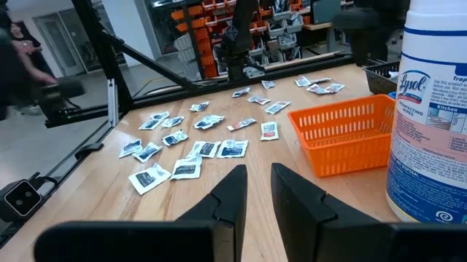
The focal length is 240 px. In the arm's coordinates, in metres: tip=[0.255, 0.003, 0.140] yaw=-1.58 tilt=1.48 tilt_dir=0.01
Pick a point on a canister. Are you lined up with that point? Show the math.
Canister: at (432, 109)
Where the gripper would land if lowered straight down: below the image
Error right in the image: about 0.129 m
Error up in the image: about 0.067 m
Image right, in the arm's axes = (cos(yaw), sin(yaw)) = (cos(-1.58), sin(-1.58)) = (-0.009, -1.000)
Image up, in the arm's axes = (-sin(yaw), cos(yaw)) = (1.000, -0.009)
Move = error right * image right + error up * image up = 0.129 * (-0.009, -1.000) + 0.067 * (1.000, -0.009) = (0.066, -0.130) m
Goal = tip + move = (0.255, 0.003) + (0.066, -0.130) = (0.321, -0.127) m
Length of the move = sqrt(0.066^2 + (-0.130)^2) = 0.146 m
Lined up (within 0.02 m)? 0.146 >= 0.02, so no
